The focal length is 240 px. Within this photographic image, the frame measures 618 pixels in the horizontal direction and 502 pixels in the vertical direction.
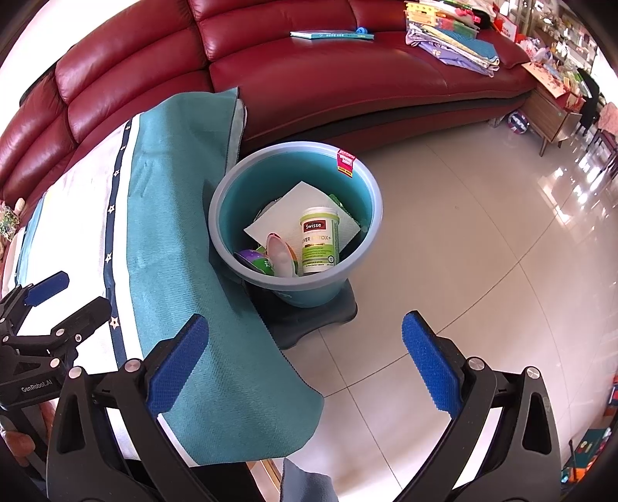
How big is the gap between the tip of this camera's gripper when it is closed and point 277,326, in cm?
45.6

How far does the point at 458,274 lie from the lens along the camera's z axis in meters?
0.658

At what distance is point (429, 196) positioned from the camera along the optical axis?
30.88 inches

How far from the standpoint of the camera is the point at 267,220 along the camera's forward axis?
361 mm

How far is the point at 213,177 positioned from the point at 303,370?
0.531 metres

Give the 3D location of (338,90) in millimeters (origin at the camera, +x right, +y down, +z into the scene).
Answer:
(84, -400, 499)

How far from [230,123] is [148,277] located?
1.290 ft

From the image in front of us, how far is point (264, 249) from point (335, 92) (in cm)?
44.5

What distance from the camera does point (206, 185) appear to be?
350mm

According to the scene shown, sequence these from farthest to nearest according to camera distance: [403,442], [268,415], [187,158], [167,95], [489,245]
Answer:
[489,245] > [167,95] > [403,442] > [187,158] > [268,415]

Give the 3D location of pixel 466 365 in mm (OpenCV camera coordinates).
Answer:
(56, 41, 62)

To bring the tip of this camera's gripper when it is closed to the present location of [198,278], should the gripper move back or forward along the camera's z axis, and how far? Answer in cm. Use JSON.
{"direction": "forward", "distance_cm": 8.7}

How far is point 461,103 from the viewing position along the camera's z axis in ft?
2.167

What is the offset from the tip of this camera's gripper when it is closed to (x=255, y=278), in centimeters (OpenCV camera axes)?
(-5.7, -0.4, 13.0)

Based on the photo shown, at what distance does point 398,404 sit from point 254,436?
545 mm

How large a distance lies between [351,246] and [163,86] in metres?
0.909

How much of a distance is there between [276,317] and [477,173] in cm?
102.2

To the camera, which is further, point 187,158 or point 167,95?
point 167,95

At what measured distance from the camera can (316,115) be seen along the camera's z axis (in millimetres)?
524

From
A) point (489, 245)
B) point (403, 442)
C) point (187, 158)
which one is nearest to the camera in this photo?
point (187, 158)

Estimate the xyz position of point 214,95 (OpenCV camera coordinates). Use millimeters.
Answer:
(-214, -359, 443)

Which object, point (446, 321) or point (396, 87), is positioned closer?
point (396, 87)

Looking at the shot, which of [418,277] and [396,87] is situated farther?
[418,277]

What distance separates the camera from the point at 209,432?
5.84 inches

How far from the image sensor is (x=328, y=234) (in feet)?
1.002

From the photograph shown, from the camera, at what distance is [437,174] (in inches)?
32.48

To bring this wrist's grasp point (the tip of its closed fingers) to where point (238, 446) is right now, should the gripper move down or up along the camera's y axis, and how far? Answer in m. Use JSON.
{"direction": "down", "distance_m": 0.139}
